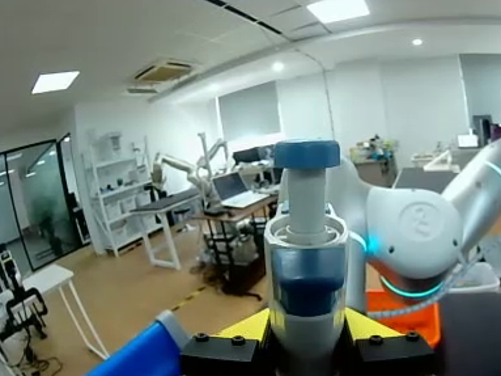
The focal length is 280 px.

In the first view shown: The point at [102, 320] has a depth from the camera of 219 cm.
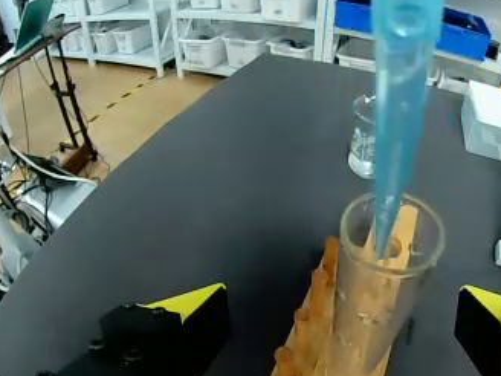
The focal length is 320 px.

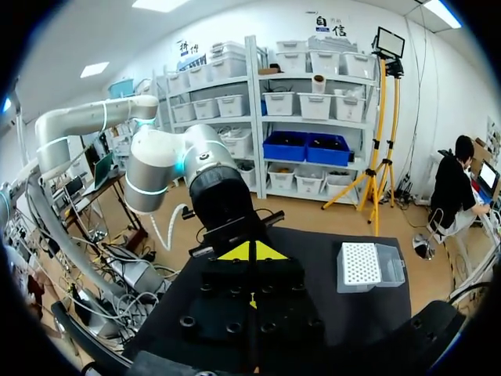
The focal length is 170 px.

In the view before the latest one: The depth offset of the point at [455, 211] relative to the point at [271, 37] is -180 cm.
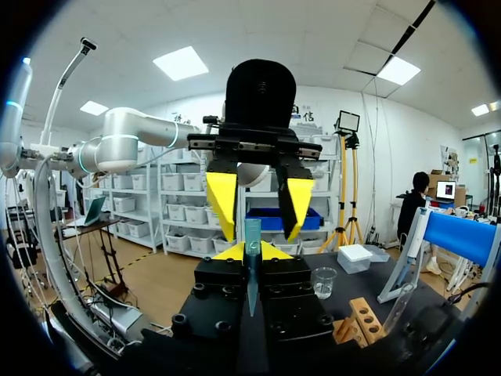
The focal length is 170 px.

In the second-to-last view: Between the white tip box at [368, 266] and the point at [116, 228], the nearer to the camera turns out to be the white tip box at [368, 266].
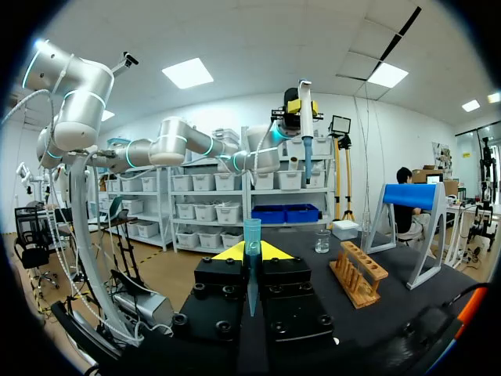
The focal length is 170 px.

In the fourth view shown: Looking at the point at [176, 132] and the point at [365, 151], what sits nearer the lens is the point at [176, 132].
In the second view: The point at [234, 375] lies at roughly 22 cm from the camera.
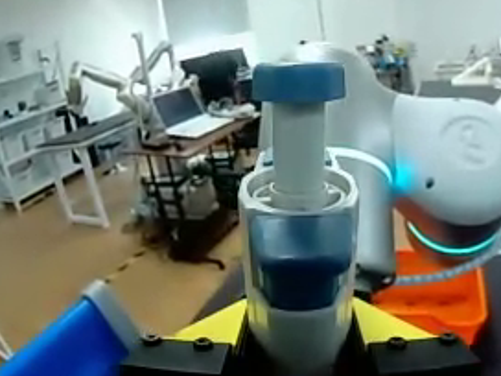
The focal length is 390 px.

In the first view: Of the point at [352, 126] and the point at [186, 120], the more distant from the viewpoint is the point at [186, 120].
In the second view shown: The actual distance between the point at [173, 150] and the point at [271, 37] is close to 196 cm.
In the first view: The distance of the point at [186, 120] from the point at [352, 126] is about 356 cm.
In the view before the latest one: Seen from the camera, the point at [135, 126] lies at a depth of 303 cm.
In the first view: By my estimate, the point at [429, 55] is 384 cm from the camera.
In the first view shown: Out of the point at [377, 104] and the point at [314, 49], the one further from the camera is the point at [377, 104].
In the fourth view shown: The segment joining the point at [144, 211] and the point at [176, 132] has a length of 280 cm.
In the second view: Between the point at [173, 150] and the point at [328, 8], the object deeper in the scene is the point at [328, 8].
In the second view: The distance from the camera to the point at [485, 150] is 37 cm.
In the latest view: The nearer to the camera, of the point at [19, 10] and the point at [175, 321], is the point at [175, 321].
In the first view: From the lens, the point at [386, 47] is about 373 cm away.
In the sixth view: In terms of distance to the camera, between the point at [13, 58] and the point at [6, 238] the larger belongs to the point at [13, 58].
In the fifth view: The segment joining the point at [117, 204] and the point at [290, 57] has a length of 261 cm.
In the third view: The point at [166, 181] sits 28 cm from the camera.
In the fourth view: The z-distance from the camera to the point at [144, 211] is 257 cm.
